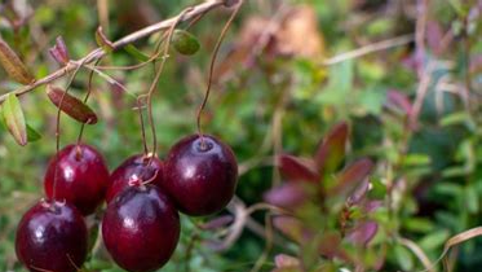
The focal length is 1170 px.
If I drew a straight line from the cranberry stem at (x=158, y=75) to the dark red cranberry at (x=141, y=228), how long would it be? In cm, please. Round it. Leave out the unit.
3
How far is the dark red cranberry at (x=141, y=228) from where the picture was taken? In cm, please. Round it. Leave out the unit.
20
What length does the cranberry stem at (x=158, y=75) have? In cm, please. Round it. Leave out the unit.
3
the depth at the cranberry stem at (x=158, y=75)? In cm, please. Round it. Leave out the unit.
22
